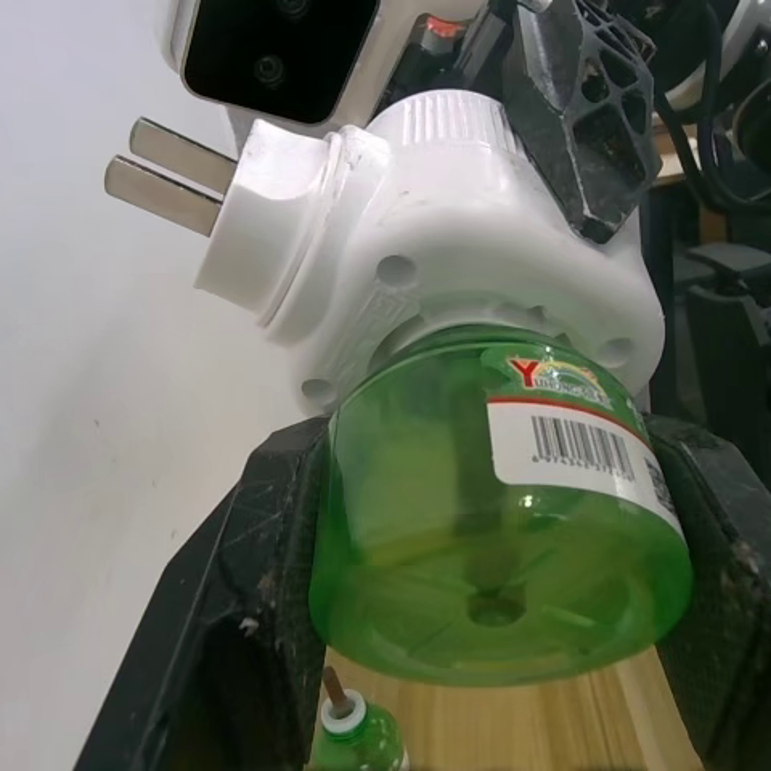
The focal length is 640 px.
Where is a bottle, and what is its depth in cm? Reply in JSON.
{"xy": [505, 532], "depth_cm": 6.1}
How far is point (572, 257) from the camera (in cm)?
8.4
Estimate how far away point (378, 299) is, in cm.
8.5
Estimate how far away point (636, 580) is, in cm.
6.6
